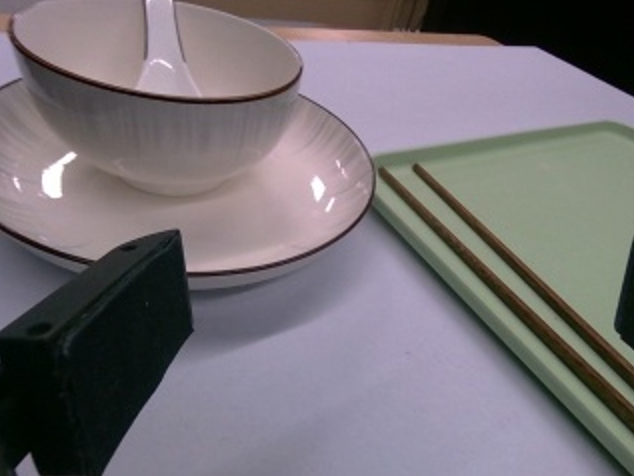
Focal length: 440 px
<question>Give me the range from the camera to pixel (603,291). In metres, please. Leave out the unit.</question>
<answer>0.237</answer>
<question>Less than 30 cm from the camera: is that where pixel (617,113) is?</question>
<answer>No.</answer>
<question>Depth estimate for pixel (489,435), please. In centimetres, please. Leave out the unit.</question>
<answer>16.2</answer>
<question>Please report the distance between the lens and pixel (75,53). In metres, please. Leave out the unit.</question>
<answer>0.204</answer>
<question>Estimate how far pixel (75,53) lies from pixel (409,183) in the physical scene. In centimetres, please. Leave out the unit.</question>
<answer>19.2</answer>
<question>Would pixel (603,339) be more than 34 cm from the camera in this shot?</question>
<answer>No.</answer>
